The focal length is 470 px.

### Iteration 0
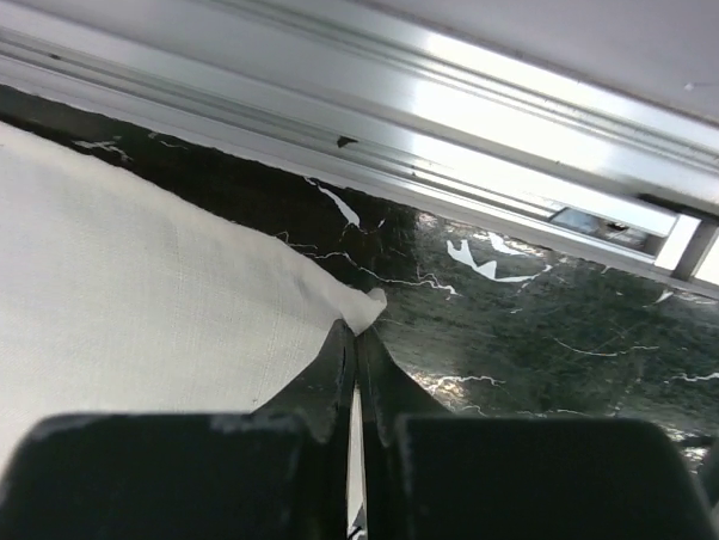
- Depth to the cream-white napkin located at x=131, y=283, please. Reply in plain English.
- Roughly 16.9cm.
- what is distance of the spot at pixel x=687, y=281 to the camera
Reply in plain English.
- Somewhere near 18.8cm.

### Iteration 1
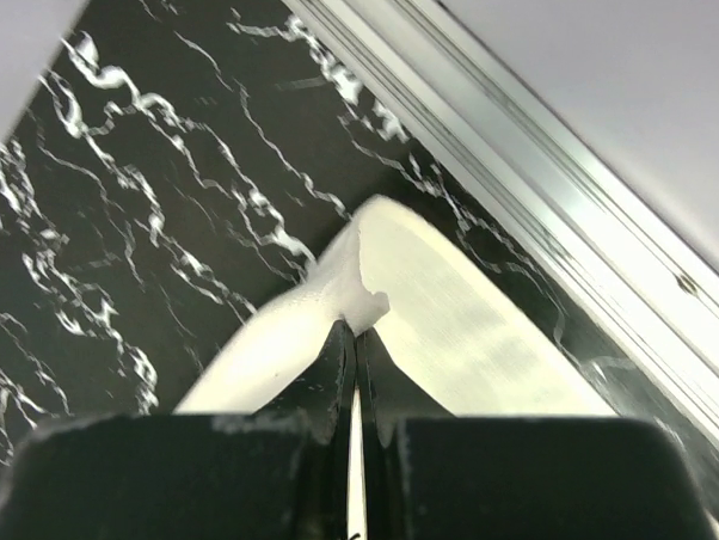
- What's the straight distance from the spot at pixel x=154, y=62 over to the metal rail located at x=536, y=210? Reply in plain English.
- Roughly 25.9cm.

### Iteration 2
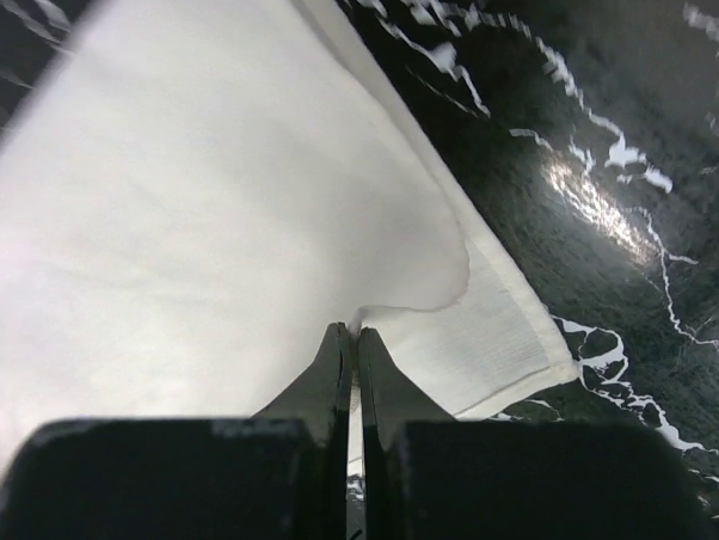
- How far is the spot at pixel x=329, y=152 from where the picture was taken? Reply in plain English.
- I'd estimate 18.5cm.
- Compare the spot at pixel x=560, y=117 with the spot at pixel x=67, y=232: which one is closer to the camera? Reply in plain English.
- Going with the spot at pixel x=560, y=117.
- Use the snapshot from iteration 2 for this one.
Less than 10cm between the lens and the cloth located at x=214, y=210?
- No
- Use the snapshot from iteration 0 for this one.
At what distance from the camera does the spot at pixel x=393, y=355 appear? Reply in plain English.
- The depth is 18.3cm.

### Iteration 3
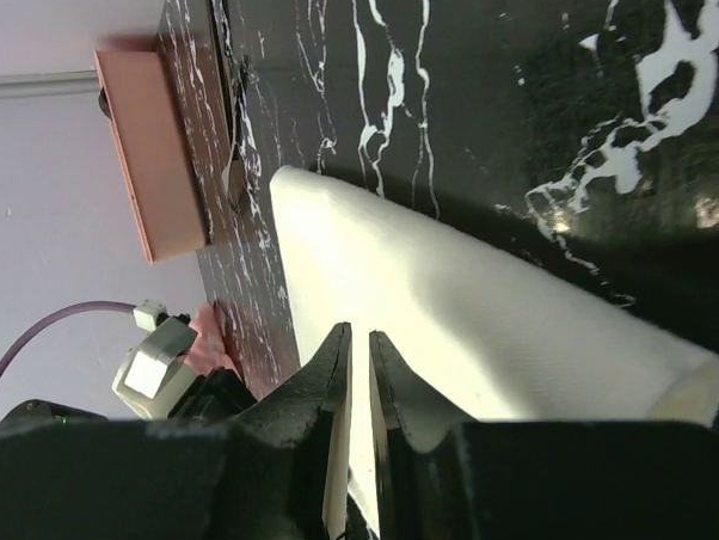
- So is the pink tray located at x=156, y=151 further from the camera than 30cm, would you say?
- Yes

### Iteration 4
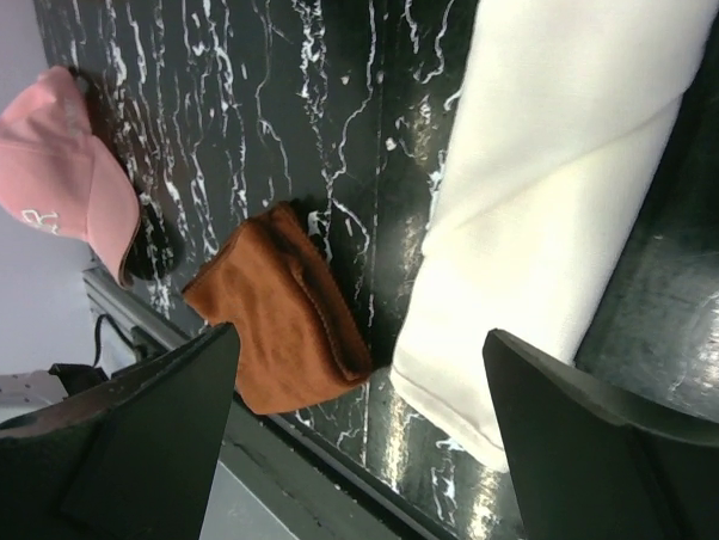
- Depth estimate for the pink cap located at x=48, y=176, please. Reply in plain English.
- That's 52.1cm.
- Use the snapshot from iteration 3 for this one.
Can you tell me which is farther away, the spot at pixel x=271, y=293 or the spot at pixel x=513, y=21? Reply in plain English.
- Probably the spot at pixel x=271, y=293.

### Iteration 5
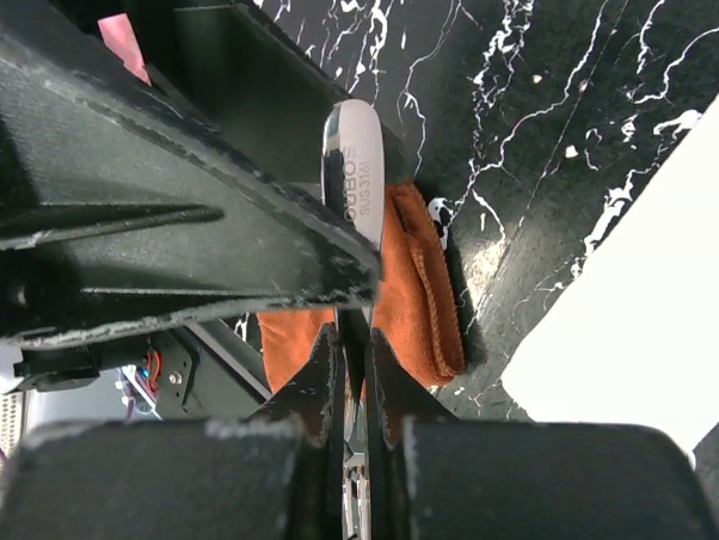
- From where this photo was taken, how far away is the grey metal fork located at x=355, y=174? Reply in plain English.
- The camera is 10.2cm from the grey metal fork located at x=355, y=174.
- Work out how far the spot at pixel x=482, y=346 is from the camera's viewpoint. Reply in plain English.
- That's 30.4cm.
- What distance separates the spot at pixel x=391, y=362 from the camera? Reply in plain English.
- The camera is 10.8cm from the spot at pixel x=391, y=362.
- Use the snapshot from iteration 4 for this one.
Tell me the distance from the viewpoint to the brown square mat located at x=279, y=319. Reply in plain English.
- The depth is 35.6cm.
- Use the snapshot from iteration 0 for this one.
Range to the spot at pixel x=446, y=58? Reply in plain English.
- The depth is 15.6cm.
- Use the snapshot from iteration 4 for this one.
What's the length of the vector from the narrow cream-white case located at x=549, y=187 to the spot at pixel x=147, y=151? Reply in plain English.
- Roughly 43.1cm in a straight line.
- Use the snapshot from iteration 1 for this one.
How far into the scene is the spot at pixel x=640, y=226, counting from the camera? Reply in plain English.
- Estimated at 26.0cm.
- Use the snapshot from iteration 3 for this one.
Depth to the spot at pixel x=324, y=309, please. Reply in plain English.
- The camera is 26.7cm from the spot at pixel x=324, y=309.
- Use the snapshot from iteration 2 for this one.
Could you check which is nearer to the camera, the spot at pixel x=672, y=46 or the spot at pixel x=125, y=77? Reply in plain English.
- The spot at pixel x=672, y=46 is in front.
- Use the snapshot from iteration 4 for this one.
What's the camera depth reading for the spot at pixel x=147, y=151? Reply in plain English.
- Around 48.5cm.
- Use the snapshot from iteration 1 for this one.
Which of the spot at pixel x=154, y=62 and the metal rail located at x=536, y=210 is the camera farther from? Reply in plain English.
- The spot at pixel x=154, y=62, it's more distant.
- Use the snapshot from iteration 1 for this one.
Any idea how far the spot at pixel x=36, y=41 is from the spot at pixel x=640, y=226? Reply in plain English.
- I'd say 40.5cm.
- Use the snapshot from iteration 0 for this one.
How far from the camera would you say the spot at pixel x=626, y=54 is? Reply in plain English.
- The camera is 15.2cm from the spot at pixel x=626, y=54.
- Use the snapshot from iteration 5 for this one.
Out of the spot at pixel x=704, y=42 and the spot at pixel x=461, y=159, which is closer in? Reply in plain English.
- The spot at pixel x=704, y=42, by the look of it.
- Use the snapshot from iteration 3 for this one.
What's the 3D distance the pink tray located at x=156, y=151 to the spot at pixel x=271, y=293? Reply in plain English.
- 35.3cm
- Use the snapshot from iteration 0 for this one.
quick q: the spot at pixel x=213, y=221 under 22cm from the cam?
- Yes
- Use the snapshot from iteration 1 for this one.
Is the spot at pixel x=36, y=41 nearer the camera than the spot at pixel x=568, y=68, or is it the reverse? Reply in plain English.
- The spot at pixel x=568, y=68 sits closer.
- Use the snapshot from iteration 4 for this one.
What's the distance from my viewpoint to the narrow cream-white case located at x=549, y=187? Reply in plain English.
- The narrow cream-white case located at x=549, y=187 sits about 18.5cm away.
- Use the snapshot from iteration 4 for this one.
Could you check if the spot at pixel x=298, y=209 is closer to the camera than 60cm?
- Yes
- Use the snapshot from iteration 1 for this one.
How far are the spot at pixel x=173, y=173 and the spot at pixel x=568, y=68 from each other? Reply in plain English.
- Around 25.1cm, point to point.
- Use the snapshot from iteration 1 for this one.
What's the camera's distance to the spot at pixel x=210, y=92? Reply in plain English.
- I'd estimate 29.6cm.
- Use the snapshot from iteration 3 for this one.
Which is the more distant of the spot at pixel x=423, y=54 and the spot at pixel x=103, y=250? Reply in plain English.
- The spot at pixel x=103, y=250 is more distant.
